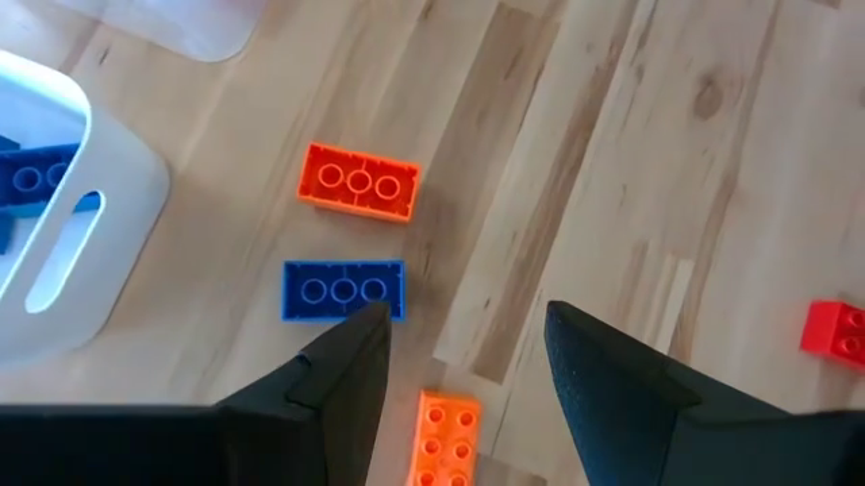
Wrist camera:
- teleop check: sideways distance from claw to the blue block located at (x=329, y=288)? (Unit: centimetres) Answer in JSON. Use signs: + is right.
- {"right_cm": -6.8}
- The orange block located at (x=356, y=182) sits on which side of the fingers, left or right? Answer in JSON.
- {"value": "left"}
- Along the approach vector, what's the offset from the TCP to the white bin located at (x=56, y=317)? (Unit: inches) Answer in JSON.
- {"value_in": 3.3}
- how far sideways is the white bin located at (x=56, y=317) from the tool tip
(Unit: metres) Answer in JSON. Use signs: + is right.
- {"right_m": -0.190}
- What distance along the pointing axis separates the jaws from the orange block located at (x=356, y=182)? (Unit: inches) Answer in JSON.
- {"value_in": 5.9}
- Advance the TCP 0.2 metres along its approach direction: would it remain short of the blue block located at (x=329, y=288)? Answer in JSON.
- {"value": false}
